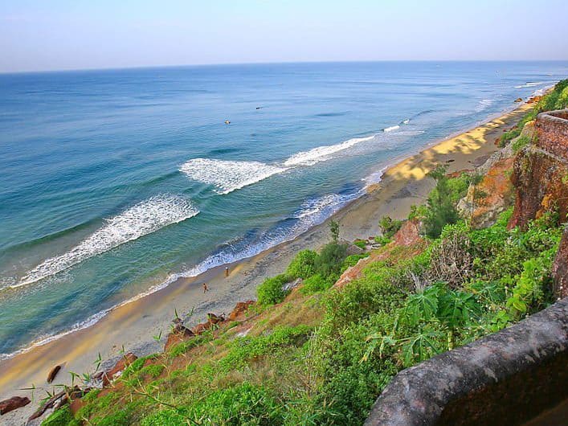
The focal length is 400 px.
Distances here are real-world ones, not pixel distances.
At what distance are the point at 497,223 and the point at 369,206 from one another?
1654 cm

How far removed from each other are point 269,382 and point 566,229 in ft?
18.6

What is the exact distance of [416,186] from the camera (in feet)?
99.9

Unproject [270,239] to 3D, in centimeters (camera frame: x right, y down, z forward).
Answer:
(-80, 160, 2458)

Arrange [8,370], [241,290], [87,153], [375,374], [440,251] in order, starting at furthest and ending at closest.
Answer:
[87,153], [241,290], [8,370], [440,251], [375,374]

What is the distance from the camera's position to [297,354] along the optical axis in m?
8.05

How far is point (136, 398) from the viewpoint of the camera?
10.6 meters

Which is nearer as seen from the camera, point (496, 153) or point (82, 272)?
point (82, 272)

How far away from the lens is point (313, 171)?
117ft

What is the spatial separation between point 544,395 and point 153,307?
1821 centimetres

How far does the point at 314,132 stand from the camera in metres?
51.3

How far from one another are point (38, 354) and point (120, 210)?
44.1ft

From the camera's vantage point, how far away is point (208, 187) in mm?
32160

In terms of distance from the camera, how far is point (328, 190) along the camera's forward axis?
31.8 meters

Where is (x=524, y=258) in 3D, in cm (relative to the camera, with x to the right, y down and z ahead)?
(378, 71, 603)

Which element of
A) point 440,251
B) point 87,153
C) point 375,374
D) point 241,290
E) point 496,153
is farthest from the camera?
point 87,153

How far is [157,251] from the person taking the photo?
23011mm

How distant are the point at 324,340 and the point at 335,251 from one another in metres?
11.7

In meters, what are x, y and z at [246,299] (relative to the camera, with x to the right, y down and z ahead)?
(-1.72, 4.01, 18.61)

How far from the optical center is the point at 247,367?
8414 millimetres

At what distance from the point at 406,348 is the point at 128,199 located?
28.3 metres

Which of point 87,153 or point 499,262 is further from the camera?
point 87,153
